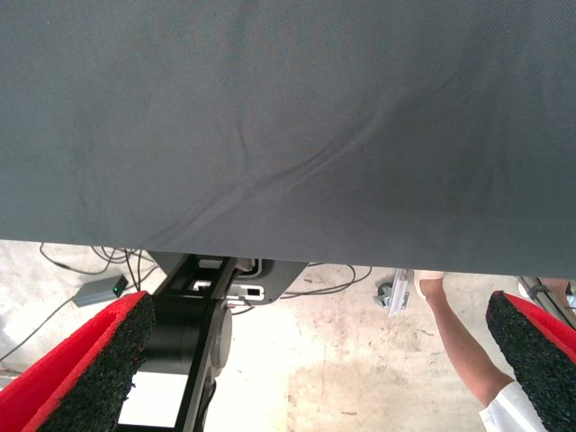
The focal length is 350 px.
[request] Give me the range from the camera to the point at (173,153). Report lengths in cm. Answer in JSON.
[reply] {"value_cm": 22.1}
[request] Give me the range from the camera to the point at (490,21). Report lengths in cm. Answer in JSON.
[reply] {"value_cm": 17.4}
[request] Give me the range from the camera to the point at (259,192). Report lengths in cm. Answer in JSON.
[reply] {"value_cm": 23.3}
